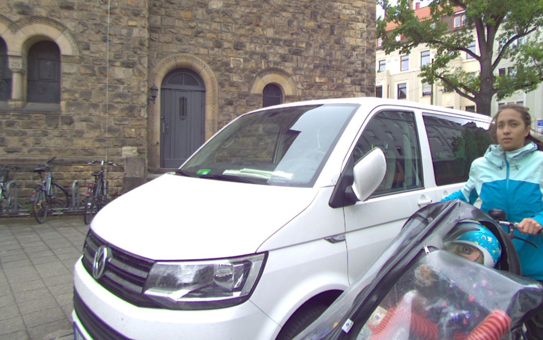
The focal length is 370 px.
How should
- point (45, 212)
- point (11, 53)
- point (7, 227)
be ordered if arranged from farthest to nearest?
point (11, 53)
point (45, 212)
point (7, 227)

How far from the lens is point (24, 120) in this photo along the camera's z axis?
8.14m

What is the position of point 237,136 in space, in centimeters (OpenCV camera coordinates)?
(-30, -28, 324)

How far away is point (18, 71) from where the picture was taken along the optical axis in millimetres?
8135

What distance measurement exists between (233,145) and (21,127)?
7.00 metres

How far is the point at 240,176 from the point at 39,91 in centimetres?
826

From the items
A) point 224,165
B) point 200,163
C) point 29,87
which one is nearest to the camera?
point 224,165

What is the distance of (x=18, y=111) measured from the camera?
8.06 meters

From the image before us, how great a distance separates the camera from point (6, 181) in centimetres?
667

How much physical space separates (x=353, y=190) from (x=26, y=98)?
8383 mm

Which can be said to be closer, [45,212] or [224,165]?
[224,165]

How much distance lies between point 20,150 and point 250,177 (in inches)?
314

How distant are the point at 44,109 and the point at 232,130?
6737 millimetres

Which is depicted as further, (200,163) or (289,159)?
(200,163)

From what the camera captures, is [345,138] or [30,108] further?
[30,108]

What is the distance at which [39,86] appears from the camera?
28.0ft

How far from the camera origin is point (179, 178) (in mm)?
2846

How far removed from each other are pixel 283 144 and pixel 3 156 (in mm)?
7142

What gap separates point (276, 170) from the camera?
2.39 metres

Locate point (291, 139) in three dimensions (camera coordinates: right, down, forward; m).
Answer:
(0.22, -0.33, 4.05)

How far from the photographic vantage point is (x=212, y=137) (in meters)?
3.52

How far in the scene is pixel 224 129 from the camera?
11.3 ft

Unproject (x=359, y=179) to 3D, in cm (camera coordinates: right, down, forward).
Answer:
(75, 8, 318)
